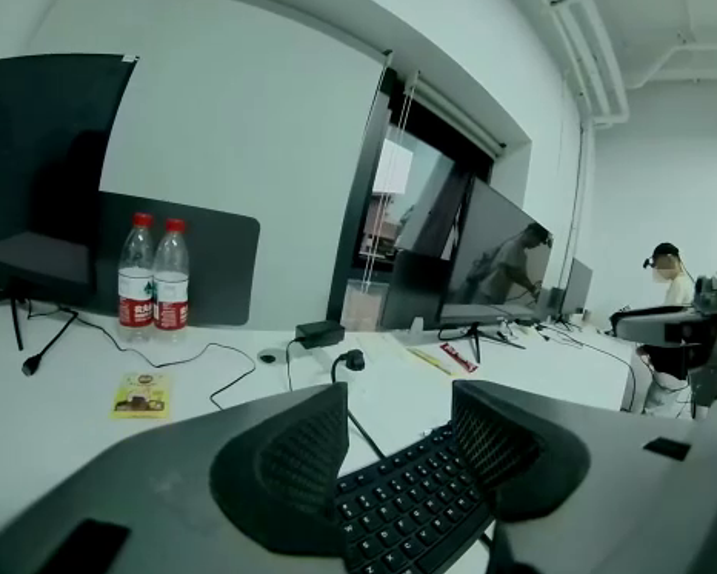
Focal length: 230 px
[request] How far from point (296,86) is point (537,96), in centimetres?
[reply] They're about 134.7 centimetres apart.
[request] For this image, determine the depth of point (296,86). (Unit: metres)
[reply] Estimated at 0.554 metres.
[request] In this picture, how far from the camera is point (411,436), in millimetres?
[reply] Roughly 295 millimetres.
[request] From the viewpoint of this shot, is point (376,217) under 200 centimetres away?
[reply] yep
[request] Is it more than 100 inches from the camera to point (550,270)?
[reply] nope
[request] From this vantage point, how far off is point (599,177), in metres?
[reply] Around 1.321 metres.
